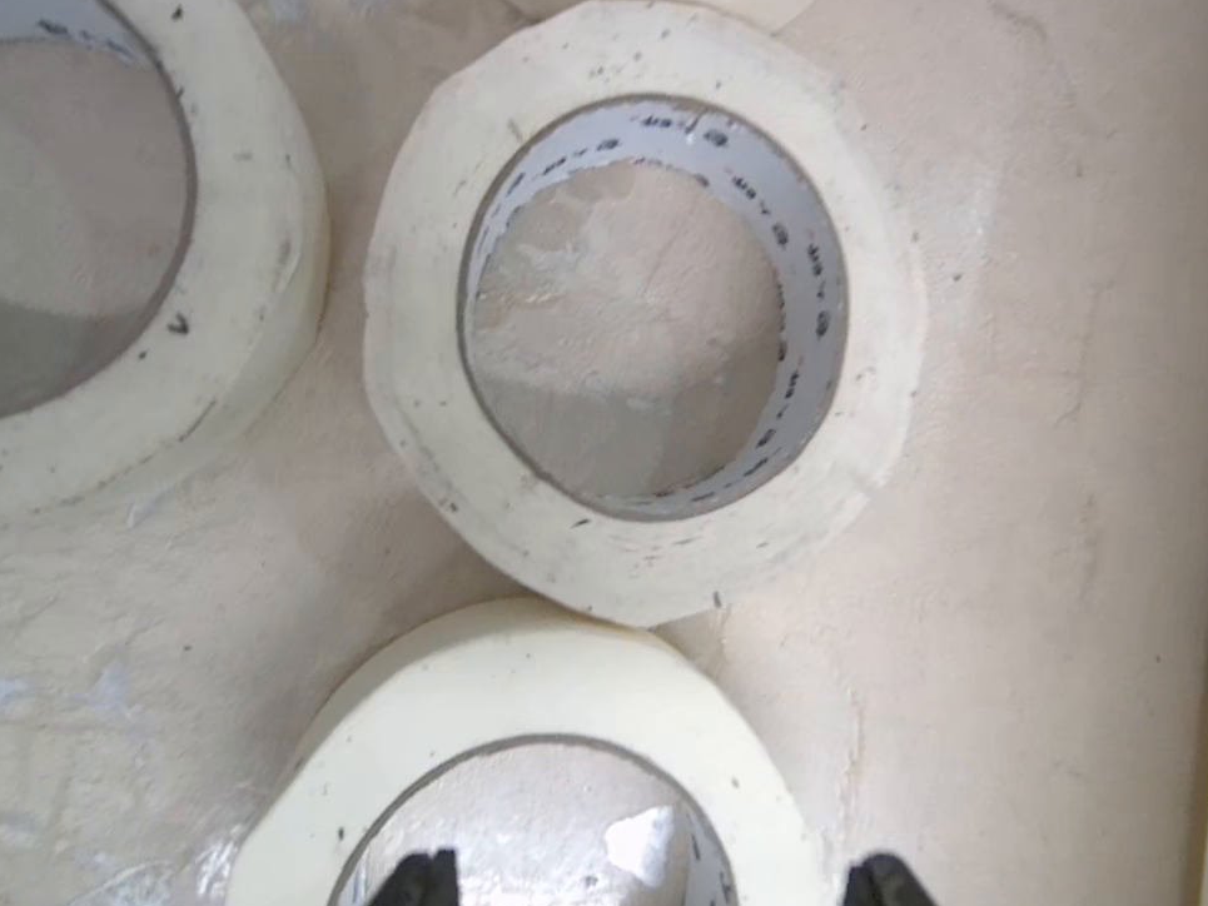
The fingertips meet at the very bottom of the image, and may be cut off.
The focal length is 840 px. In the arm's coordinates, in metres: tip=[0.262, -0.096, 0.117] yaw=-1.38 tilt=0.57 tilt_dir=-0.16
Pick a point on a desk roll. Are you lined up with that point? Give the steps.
Desk roll: pixel (535, 682)
Spot straight below the gripper: (586, 725)
Error right in the picture ≈ -0.010 m
Error up in the picture ≈ 0.009 m
Picture right, in the arm's axes = (cos(yaw), sin(yaw)) = (cos(-1.38), sin(-1.38)) = (0.190, -0.982)
Picture up, in the arm's axes = (-sin(yaw), cos(yaw)) = (0.982, 0.190)
Move = error right × picture right + error up × picture up = -0.010 × (0.190, -0.982) + 0.009 × (0.982, 0.190) = (0.007, 0.012) m
New position = tip + move = (0.262, -0.096) + (0.007, 0.012) = (0.269, -0.084) m
Distance to move = √(0.007² + 0.012²) = 0.014 m
Lined up (within 0.02 m)? 0.014 < 0.02, so yes
